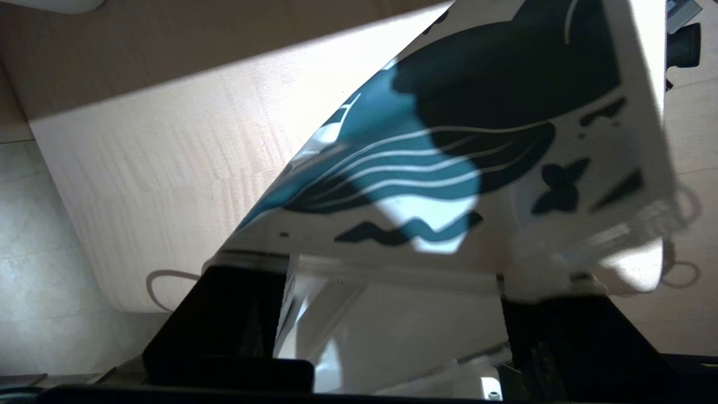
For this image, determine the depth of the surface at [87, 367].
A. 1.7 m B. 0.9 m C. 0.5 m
A
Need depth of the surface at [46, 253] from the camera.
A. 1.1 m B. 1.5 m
B
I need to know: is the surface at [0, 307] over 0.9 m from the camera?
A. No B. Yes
B
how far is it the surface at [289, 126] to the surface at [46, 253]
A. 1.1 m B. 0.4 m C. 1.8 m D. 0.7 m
C
